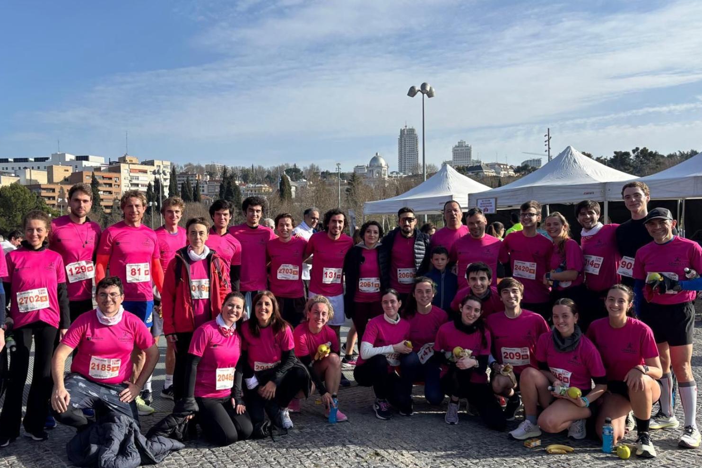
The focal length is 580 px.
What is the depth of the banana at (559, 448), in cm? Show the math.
Edge pixels: (545, 448), (573, 449)
Real span ≈ 20.3 cm
Span in the image = √((573 - 545)² + (449 - 448)²) = 28 px
Distance from the camera = focal length · real span / span in the image = 580 · 20.3 / 28 = 420.5 cm
